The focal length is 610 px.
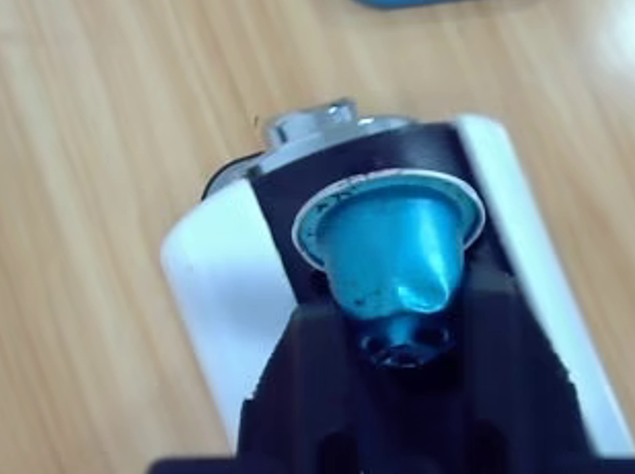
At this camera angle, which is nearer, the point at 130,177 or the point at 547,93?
the point at 130,177

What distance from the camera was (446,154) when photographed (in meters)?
0.138

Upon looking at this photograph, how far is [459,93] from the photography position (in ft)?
1.270

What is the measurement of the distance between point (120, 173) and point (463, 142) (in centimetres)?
25.8

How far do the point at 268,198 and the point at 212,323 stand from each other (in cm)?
3.3

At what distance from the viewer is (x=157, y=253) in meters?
0.350

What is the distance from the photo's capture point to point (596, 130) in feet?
1.276

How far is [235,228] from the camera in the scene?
0.137 metres

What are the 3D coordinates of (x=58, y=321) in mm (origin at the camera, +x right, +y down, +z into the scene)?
(-134, 45, 337)

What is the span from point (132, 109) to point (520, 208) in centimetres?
27.4

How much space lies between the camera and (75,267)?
1.131 feet

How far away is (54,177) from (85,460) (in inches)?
5.94

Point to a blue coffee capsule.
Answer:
(385,247)

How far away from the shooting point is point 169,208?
0.357m

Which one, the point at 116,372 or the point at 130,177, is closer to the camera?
the point at 116,372

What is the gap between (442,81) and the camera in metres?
0.388

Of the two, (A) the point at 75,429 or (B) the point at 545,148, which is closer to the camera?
(A) the point at 75,429

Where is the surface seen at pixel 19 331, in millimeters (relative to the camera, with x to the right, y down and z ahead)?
(-152, 50, 335)
